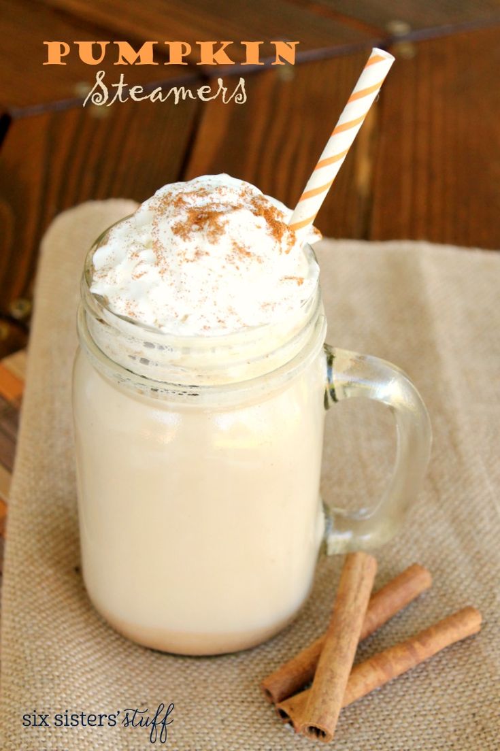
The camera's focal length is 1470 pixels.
width (the cinnamon stick located at (392, 662)): 10 millimetres
longest side of the creamy beverage located at (222, 409): 199 millimetres
the glass handle span across: 39 millimetres
